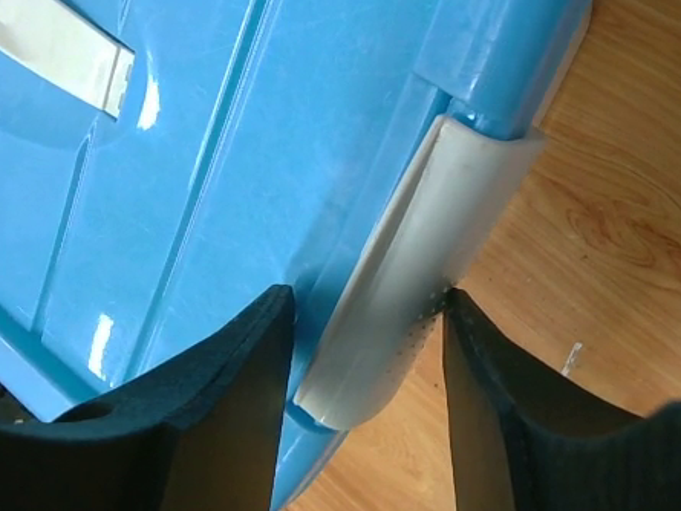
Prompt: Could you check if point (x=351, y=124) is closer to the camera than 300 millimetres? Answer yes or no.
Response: Yes

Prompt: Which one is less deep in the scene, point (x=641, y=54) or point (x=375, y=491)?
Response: Point (x=641, y=54)

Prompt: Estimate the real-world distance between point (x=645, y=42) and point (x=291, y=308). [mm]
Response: 213 millimetres

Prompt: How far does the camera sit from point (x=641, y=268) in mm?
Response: 274 millimetres

